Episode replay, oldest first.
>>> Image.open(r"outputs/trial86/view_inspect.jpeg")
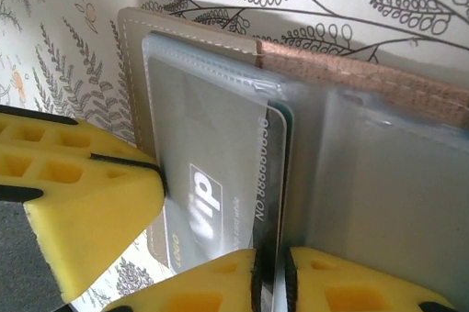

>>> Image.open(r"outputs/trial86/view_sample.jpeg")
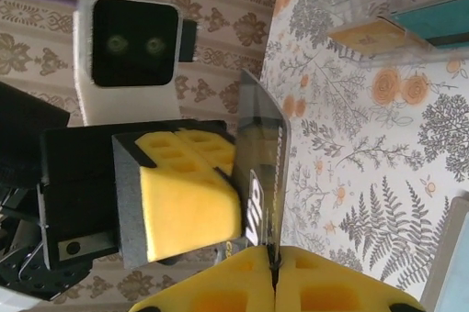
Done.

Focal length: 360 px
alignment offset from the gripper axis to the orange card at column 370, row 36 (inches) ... right: 3.8, then up: 0.2
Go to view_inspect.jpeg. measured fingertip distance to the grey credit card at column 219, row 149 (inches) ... 1.3
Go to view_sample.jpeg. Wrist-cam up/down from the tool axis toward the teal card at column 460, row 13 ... up
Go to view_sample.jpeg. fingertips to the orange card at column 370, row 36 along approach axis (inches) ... 10.9
